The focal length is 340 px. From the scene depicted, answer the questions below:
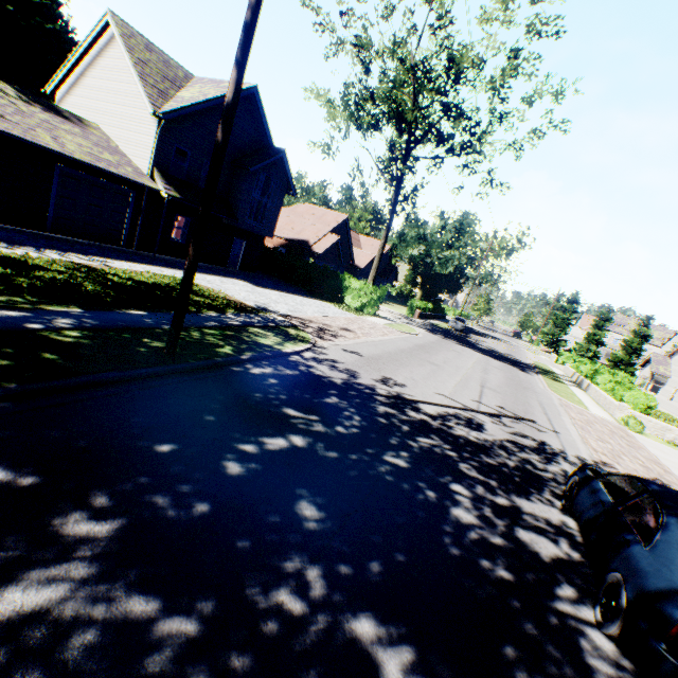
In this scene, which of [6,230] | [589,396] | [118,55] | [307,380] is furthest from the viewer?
[589,396]

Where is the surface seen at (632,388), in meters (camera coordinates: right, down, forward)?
(18.21, 3.05, 21.00)

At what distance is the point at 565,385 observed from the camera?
25.7 metres

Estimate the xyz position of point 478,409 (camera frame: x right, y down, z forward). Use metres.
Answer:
(4.76, 2.41, 11.59)

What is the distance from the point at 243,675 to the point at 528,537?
4839 millimetres

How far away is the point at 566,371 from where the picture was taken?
3522cm

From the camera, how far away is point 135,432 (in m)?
4.71

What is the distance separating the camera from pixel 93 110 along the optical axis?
19.5 metres

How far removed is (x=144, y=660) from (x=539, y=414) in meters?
15.0

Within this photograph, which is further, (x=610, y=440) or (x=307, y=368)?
(x=610, y=440)

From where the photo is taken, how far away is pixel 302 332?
13258 mm

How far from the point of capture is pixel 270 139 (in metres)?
23.1

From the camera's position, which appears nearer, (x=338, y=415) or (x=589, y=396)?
(x=338, y=415)

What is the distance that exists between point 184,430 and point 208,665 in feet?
10.2

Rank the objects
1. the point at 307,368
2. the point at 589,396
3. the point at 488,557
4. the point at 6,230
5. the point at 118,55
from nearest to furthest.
the point at 488,557 → the point at 307,368 → the point at 6,230 → the point at 118,55 → the point at 589,396

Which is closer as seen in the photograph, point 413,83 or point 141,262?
point 141,262

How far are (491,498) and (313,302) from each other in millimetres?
18024

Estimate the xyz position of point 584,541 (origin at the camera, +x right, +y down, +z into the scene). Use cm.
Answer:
(402, 333, 556)

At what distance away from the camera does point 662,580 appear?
3662 mm

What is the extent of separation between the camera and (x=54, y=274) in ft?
32.2

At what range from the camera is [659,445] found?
1630 centimetres

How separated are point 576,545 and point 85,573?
276 inches

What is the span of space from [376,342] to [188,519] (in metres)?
13.7
